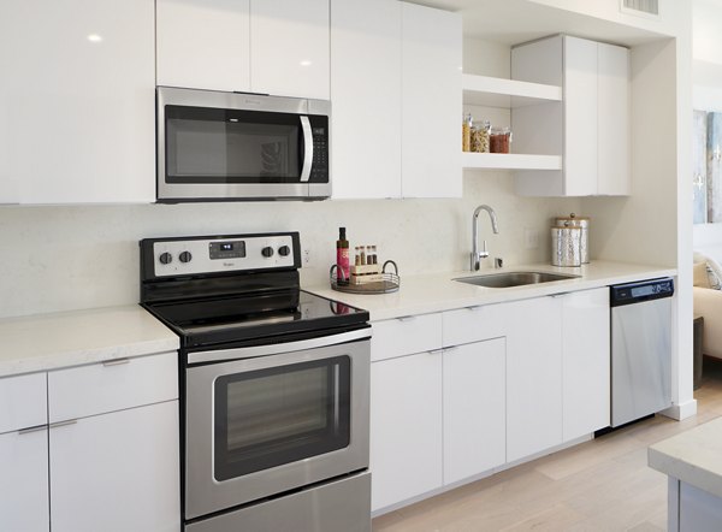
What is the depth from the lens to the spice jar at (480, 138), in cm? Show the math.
Edge pixels: (480, 121), (480, 152)
Real span parallel to the image plane ≈ 16.7 cm
Span in pixels = 152 - 121 = 31 px
Focal length ≈ 610 px
Depth = focal length * real span / span in pixels = 610 * 16.7 / 31 = 328.6 cm
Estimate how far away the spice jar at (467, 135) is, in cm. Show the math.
Edge pixels: (467, 114), (466, 152)
Real span parallel to the image plane ≈ 19.5 cm
Span in pixels = sqrt((467 - 466)^2 + (152 - 114)^2) = 38 px
Depth = focal length * real span / span in pixels = 610 * 19.5 / 38 = 313.0 cm
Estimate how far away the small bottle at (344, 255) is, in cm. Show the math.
Edge pixels: (343, 227), (343, 283)
Real span parallel to the image plane ≈ 26.0 cm
Span in pixels = 283 - 227 = 56 px
Depth = focal length * real span / span in pixels = 610 * 26.0 / 56 = 283.2 cm
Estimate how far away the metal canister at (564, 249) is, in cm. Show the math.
Edge pixels: (566, 227), (566, 267)
Real span parallel to the image plane ≈ 24.2 cm
Span in pixels = 267 - 227 = 40 px
Depth = focal length * real span / span in pixels = 610 * 24.2 / 40 = 369.1 cm
